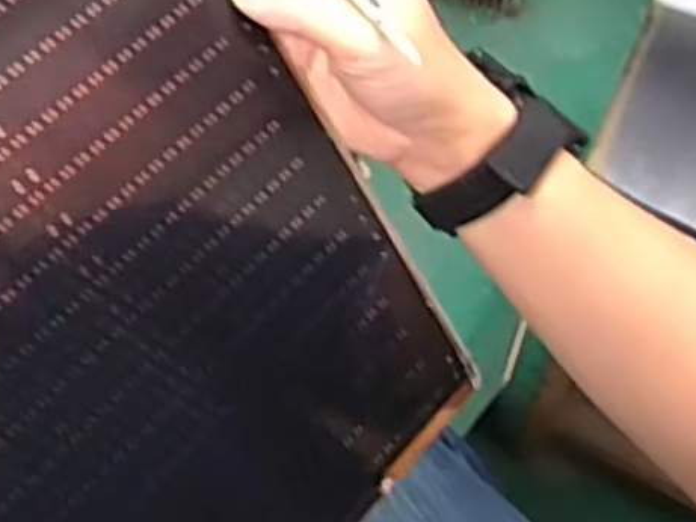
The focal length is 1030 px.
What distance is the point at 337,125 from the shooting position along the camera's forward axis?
0.421 meters

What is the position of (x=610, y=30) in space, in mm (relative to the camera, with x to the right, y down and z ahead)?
(389, -345, 1530)

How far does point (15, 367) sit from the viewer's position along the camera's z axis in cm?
35.9

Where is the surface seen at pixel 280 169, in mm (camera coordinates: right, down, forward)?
(-28, -37, 412)

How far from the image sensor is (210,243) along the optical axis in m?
0.398

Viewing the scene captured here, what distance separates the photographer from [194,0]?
1.223ft

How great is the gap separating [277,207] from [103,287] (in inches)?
3.12

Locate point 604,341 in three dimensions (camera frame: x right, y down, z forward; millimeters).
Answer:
(109, 34, 454)

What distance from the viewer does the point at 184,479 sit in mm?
412

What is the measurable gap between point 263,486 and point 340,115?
0.520 ft

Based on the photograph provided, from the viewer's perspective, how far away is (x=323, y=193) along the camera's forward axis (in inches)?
16.83

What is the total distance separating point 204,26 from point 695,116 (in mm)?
573

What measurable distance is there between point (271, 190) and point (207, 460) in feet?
0.366

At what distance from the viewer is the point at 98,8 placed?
1.153 feet

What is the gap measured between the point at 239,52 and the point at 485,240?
0.139 metres

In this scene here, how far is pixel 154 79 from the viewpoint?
36.9 cm

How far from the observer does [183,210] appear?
38.7 centimetres

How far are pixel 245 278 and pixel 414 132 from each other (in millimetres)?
90
